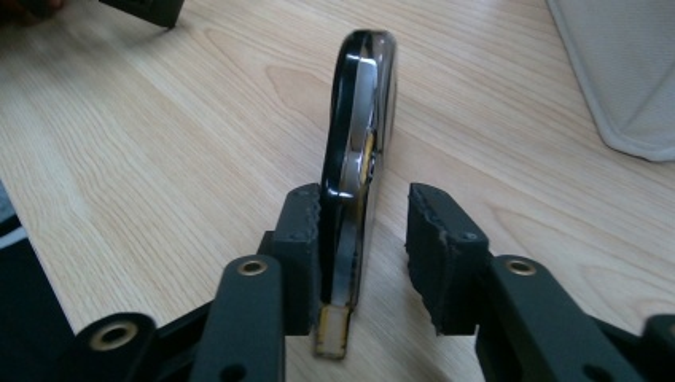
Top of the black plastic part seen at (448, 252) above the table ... 3.3 centimetres
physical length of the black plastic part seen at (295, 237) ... 4.1 centimetres
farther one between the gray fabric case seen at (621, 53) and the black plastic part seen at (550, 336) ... The gray fabric case
